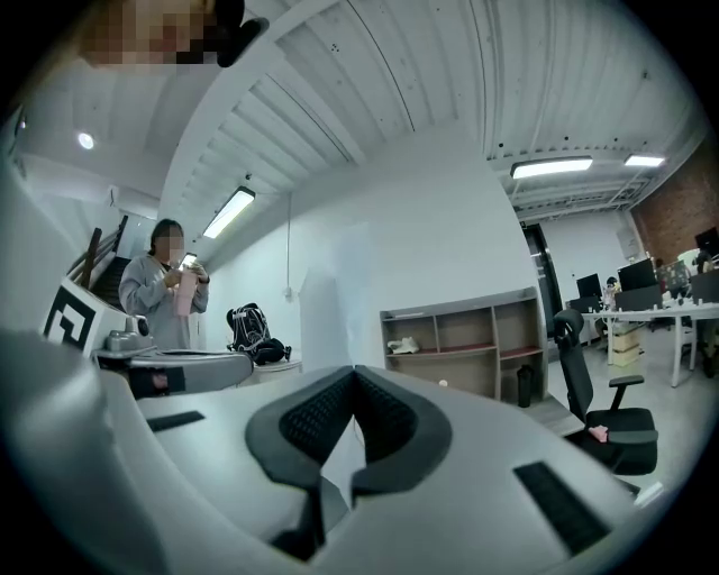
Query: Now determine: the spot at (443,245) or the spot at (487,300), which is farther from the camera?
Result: the spot at (443,245)
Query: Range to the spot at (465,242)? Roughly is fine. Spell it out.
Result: nine hundred seventy-one millimetres
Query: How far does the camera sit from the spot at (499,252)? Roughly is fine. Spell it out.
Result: eight hundred sixty millimetres
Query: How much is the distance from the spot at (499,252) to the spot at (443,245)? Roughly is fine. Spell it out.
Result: three hundred sixty millimetres
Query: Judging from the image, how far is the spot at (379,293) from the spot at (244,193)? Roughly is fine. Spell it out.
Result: one thousand six hundred twenty-eight millimetres
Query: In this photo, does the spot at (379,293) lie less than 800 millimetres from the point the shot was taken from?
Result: no
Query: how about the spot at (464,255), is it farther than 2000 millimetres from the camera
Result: no
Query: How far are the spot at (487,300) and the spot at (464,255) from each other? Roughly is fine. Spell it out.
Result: three hundred nine millimetres
